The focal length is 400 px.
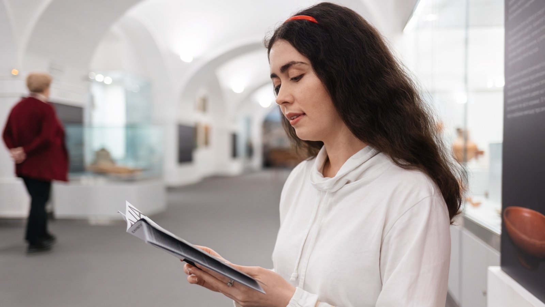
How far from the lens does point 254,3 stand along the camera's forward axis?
11.9m

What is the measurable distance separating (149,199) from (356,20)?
6953mm

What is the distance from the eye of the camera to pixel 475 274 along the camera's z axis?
8.95 feet

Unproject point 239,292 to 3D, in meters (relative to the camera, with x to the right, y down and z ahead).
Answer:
(-0.10, 0.41, 1.16)

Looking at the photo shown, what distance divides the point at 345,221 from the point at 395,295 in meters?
0.27

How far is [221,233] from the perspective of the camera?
19.8 ft

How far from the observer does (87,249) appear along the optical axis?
5.00 metres

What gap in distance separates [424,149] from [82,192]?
6914 mm

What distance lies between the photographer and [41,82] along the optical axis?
16.5 ft

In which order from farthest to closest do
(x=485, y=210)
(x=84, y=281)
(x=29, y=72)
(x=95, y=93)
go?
1. (x=95, y=93)
2. (x=29, y=72)
3. (x=84, y=281)
4. (x=485, y=210)

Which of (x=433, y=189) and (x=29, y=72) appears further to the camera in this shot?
(x=29, y=72)

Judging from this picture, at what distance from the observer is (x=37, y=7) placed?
6.93 m

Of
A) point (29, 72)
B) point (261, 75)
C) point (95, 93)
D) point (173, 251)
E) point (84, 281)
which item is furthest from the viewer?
point (261, 75)

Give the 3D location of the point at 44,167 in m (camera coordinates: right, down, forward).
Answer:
(-2.86, 0.18, 4.96)

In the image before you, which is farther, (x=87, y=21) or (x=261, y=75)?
(x=261, y=75)

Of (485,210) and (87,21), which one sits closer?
(485,210)

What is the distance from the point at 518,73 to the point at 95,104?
11401 millimetres

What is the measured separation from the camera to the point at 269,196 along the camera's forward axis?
1078cm

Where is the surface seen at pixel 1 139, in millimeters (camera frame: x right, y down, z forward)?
(-4640, -248, 6770)

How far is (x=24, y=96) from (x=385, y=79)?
24.2 ft

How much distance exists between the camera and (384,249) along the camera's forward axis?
1.13 m

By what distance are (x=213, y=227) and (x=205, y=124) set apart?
12547mm

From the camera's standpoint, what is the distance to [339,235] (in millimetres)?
1220
